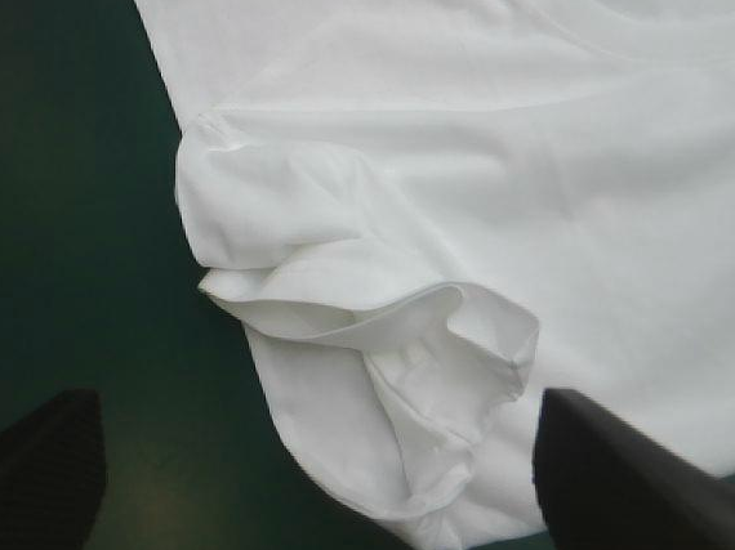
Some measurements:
How much does the wrist need to advance for the fingertips to be even with the bunched sleeve located at (387, 323)? Use a full sentence. Answer: In the gripper's forward direction, the gap from the tips to the bunched sleeve located at (387, 323) measures 14.1 cm.
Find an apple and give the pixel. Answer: I can't spot any apple.
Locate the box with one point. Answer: I can't find the box in this picture.
